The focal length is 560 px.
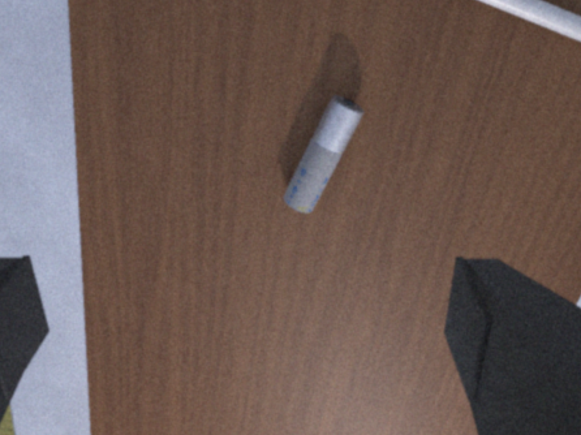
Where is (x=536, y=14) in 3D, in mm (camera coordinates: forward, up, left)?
(210, 74, -90)

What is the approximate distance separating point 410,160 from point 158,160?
0.111m

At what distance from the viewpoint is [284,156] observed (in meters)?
0.248

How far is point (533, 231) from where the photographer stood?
0.263 metres

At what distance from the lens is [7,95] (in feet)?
0.783

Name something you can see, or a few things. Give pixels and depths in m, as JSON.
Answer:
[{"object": "battery", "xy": [323, 153], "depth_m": 0.231}]

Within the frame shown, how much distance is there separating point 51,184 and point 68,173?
10mm

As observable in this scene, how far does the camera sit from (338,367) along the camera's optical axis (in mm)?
308

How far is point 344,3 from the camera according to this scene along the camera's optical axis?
217 mm

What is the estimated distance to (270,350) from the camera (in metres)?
0.304

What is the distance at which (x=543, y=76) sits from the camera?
0.748 ft

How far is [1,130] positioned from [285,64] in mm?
127

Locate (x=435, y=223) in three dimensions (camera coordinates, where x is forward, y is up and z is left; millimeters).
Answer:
(262, -3, -68)

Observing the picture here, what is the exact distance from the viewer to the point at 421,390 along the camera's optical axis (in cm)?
31.5
